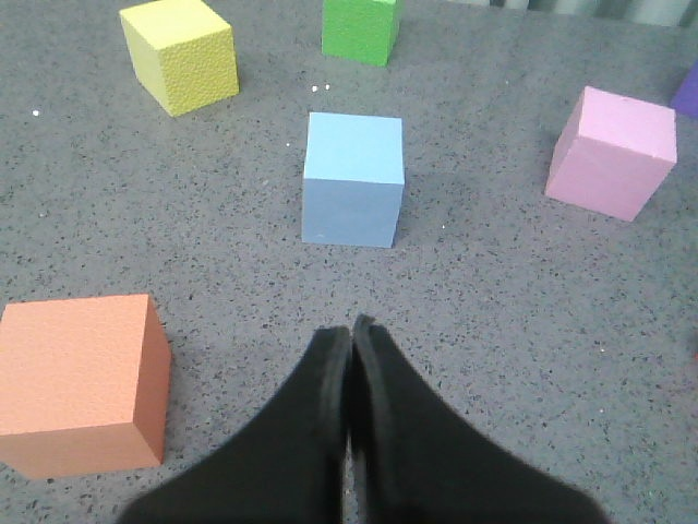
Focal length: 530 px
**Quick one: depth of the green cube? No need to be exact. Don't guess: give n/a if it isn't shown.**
46 centimeters

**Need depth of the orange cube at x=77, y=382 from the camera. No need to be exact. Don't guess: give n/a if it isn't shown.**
22 centimeters

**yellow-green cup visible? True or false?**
False

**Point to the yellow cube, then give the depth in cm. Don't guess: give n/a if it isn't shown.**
x=180, y=54, 38 centimeters

